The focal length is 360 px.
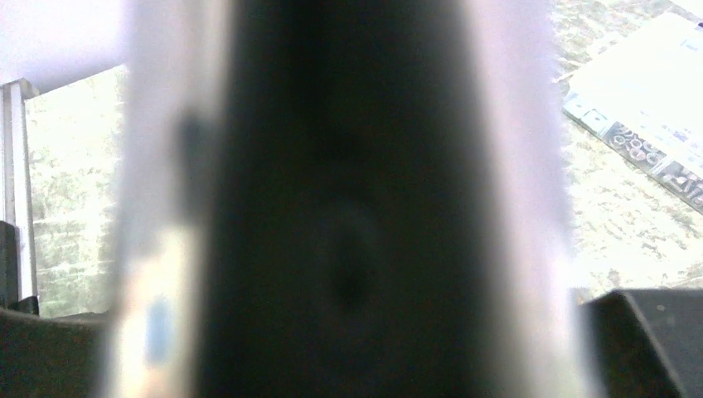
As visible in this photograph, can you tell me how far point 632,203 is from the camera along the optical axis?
0.961 ft

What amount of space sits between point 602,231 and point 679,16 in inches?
9.08

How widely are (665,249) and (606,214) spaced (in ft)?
0.151

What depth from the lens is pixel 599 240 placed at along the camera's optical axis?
0.280 meters

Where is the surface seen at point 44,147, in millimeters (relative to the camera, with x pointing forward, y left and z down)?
(366, 323, -52)

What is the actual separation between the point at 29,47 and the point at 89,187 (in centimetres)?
19.5

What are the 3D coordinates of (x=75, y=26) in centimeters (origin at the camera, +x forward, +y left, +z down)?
(39.5, 31.3, -18.9)

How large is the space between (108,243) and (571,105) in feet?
1.418

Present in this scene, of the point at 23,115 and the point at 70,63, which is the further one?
the point at 70,63

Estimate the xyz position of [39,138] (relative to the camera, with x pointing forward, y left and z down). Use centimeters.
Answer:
(37.2, 33.3, -6.2)

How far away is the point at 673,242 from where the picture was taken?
0.902 ft

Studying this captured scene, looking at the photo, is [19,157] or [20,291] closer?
[20,291]

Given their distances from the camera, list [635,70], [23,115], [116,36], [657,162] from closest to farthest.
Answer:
[657,162], [635,70], [23,115], [116,36]

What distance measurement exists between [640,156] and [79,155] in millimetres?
519

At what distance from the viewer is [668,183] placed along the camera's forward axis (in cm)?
29.6

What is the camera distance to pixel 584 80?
31.5 centimetres

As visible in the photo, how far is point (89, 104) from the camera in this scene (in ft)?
1.289

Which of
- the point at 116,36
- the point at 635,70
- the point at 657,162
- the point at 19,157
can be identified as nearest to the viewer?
the point at 657,162

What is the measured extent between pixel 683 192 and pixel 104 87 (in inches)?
22.76

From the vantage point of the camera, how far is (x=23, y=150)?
36.3 cm

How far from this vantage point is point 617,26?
1.300ft

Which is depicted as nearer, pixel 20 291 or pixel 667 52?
pixel 20 291

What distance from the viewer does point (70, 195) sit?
33.4 cm
